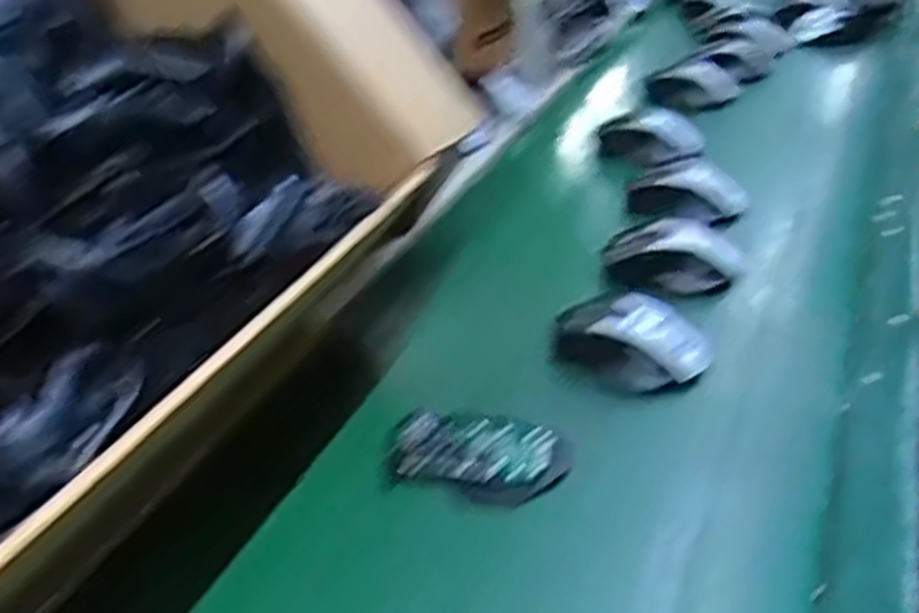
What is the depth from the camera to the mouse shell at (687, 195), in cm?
87.0
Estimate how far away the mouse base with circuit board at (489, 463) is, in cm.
58.4
